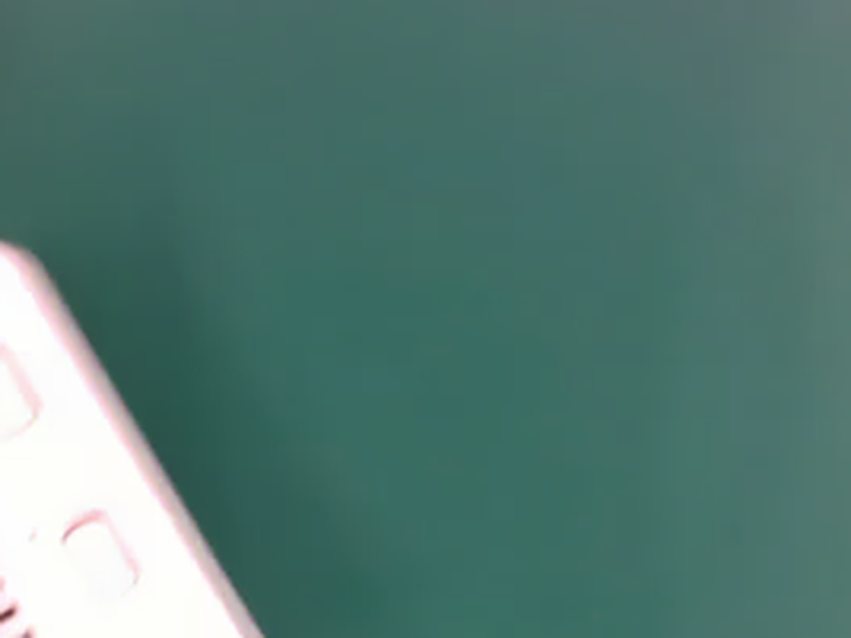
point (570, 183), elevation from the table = 0.0 centimetres
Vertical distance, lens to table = 33.9 centimetres
